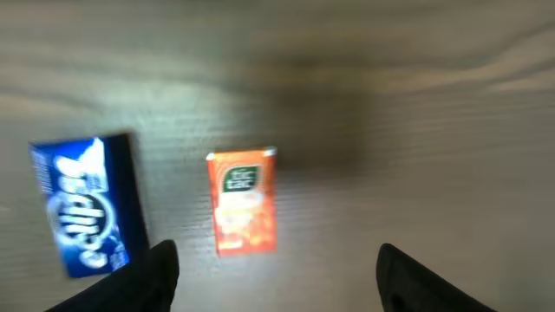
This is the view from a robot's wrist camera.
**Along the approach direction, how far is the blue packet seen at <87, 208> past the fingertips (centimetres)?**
Around 4 centimetres to go.

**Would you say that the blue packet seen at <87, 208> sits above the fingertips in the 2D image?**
Yes.

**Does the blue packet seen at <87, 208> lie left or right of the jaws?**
Left for the blue packet seen at <87, 208>.

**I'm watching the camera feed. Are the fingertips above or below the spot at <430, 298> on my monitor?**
In the photo, the fingertips are above the spot at <430, 298>.

